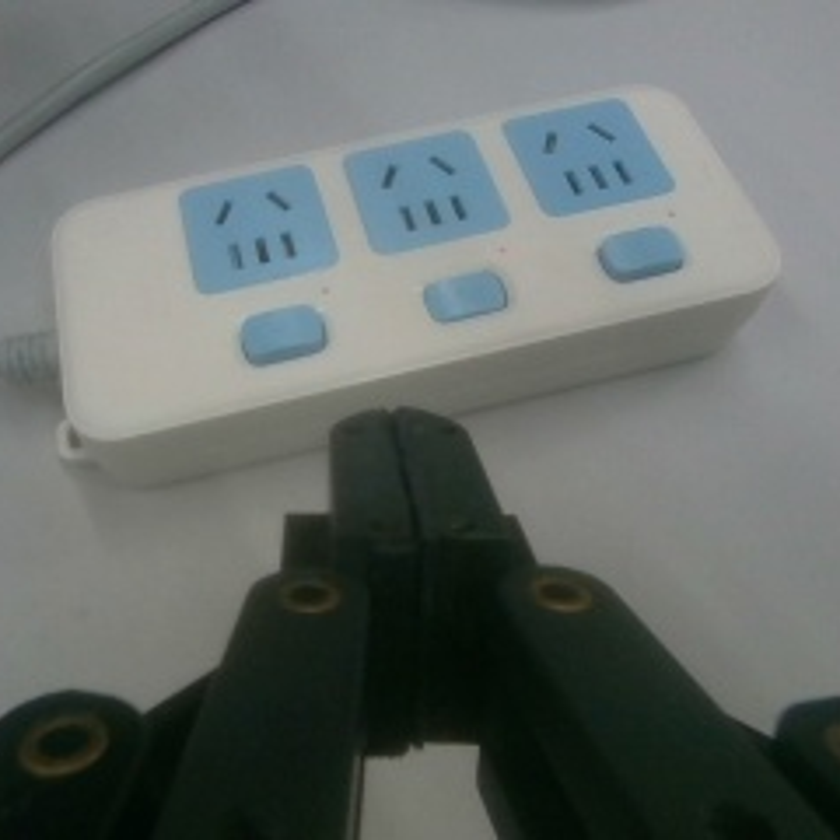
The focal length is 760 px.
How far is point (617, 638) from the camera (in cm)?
6.5
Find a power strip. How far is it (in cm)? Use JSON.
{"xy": [446, 271], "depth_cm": 17.6}
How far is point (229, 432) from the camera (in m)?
0.170
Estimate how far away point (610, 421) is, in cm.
19.0
